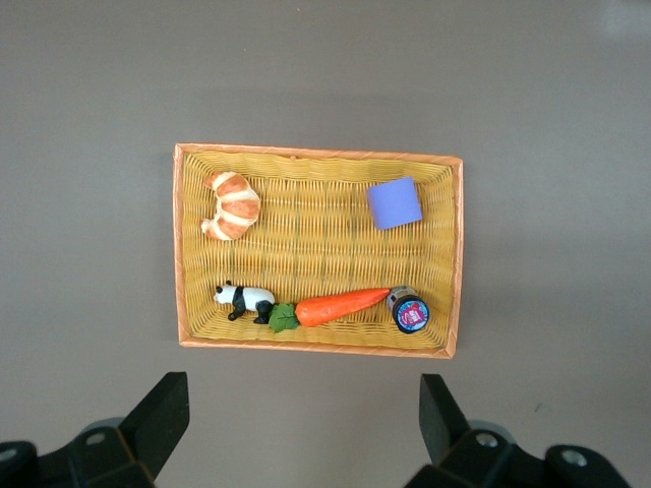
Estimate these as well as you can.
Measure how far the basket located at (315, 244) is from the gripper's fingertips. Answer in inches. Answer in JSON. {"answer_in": 17.5}
